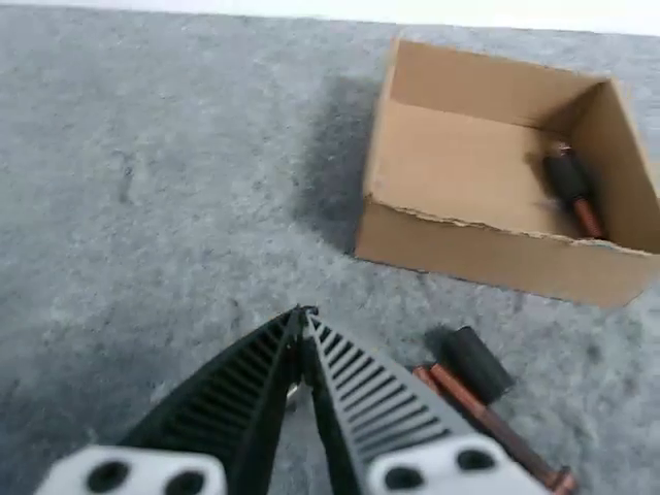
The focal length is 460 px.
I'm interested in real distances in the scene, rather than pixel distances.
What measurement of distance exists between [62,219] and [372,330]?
0.562ft

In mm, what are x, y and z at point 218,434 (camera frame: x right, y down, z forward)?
(-20, 34, 84)

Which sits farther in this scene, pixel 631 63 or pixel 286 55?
pixel 631 63

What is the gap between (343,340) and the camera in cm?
11.2

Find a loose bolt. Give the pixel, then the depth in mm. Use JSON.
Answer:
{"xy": [495, 423], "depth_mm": 194}

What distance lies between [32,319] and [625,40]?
0.52 metres

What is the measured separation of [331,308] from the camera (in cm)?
22.5

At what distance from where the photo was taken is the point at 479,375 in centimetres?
19.9

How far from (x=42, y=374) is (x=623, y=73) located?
0.47 metres

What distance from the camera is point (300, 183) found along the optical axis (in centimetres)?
27.2

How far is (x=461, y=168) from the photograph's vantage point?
11.28 inches

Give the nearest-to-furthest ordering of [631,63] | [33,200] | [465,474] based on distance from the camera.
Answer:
[465,474] → [33,200] → [631,63]

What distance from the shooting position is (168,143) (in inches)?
11.11

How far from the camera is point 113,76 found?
1.035ft

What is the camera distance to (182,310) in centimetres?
21.9

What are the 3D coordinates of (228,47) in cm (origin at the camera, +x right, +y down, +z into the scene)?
(-7.5, -14.6, 34.3)

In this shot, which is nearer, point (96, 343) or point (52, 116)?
point (96, 343)

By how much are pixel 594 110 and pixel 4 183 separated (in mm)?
354
